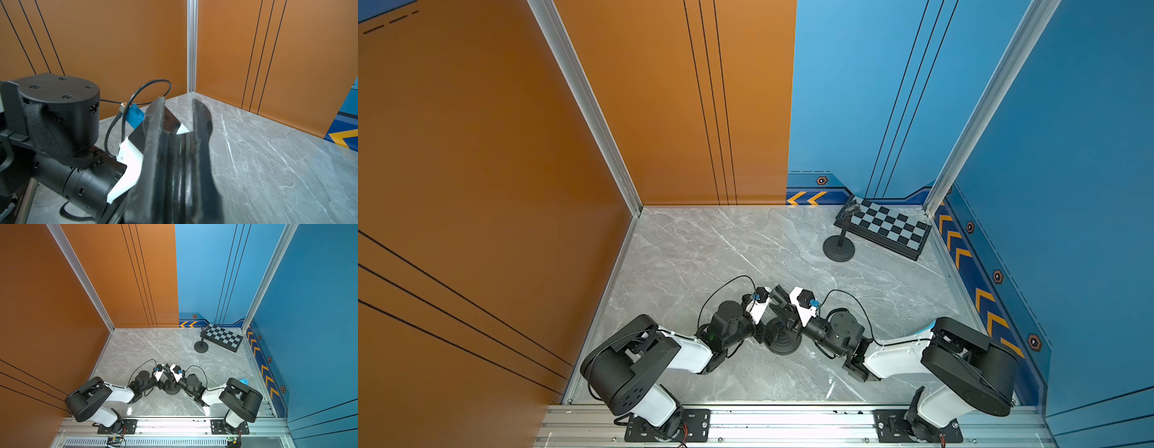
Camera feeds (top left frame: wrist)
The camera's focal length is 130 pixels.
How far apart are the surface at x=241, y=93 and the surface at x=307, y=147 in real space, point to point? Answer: 298 millimetres
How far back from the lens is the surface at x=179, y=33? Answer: 683 millimetres
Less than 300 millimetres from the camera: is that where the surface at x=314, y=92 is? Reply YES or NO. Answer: NO
